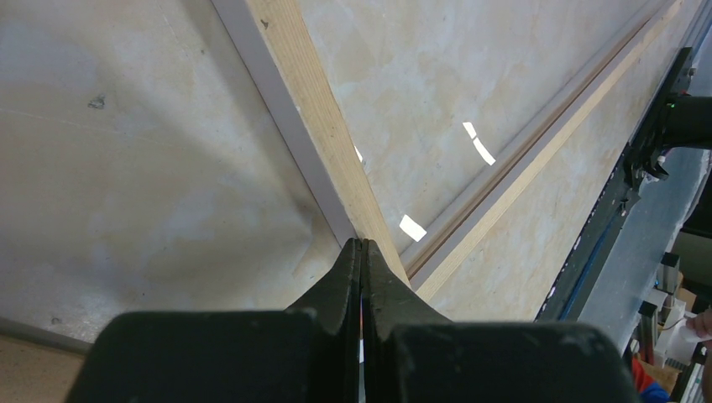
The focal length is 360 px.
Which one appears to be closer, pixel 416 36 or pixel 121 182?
pixel 121 182

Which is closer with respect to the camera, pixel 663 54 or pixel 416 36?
pixel 416 36

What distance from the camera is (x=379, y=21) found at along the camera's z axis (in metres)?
0.151

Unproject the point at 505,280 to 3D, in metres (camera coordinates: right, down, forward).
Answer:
(0.119, 0.065, 0.300)

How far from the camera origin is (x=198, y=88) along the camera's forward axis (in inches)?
4.45

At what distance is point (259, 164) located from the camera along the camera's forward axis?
0.133 meters

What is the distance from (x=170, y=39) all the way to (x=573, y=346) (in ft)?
0.395

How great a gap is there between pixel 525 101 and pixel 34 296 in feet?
0.878

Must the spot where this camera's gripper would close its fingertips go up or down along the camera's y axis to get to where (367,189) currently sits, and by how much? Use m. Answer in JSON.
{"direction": "up", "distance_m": 0.024}

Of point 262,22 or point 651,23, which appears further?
point 651,23

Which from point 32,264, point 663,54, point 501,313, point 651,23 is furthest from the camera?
point 663,54

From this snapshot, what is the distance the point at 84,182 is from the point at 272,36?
0.068 metres

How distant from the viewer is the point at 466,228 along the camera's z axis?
0.709 ft

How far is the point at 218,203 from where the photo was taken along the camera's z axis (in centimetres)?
12.7

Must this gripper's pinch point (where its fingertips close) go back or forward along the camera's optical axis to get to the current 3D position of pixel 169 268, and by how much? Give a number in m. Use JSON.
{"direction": "back", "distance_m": 0.028}

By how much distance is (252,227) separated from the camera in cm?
13.8

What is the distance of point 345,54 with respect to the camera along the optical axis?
0.145 metres

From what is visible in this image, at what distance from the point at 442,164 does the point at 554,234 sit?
0.208 m

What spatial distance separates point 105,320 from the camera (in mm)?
113

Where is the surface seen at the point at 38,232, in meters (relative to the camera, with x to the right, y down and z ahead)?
(-0.087, 0.008, 0.096)

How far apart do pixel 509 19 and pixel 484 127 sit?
0.206 ft

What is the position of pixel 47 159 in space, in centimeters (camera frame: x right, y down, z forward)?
(-8.3, -1.1, 9.4)

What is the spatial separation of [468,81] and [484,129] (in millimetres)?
35

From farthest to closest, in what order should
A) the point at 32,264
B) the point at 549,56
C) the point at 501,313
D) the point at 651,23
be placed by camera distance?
1. the point at 651,23
2. the point at 501,313
3. the point at 549,56
4. the point at 32,264

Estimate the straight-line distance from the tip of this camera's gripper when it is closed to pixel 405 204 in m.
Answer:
0.052

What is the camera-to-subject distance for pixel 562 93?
0.911ft

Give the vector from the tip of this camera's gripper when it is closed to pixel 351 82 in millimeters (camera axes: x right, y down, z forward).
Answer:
(-4, -68, 1)
